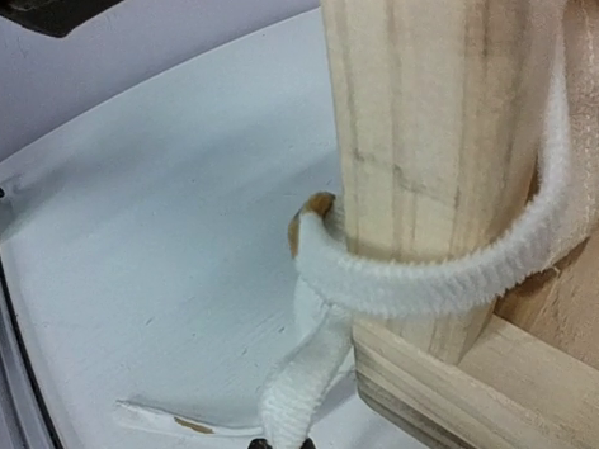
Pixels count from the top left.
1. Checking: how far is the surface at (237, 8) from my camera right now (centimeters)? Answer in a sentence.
That's 61.8 centimetres.
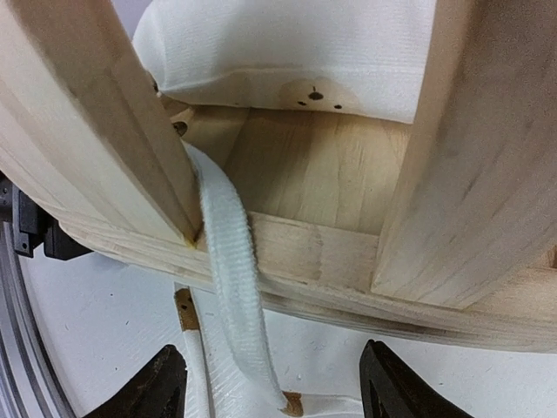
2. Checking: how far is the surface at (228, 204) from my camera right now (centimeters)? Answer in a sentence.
That's 7.5 centimetres.
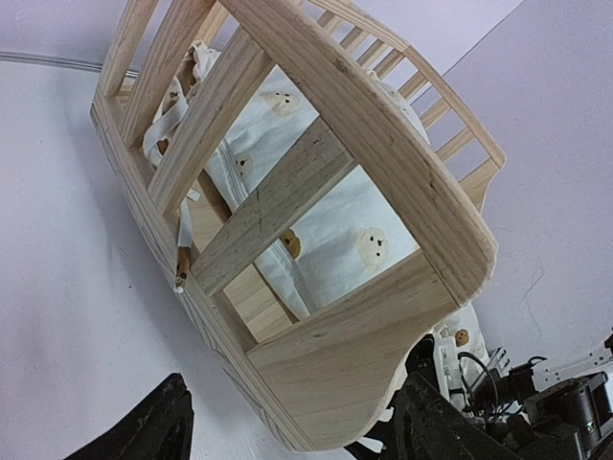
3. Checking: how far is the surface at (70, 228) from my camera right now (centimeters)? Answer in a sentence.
That's 29.2 centimetres.
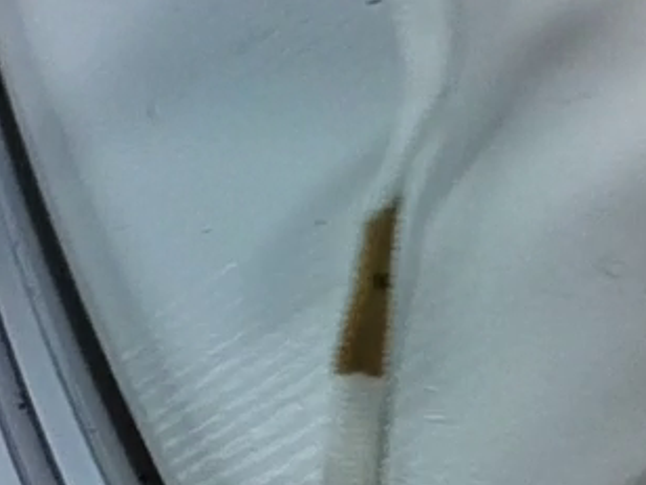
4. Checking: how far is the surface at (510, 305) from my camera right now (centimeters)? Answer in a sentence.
That's 12.6 centimetres.
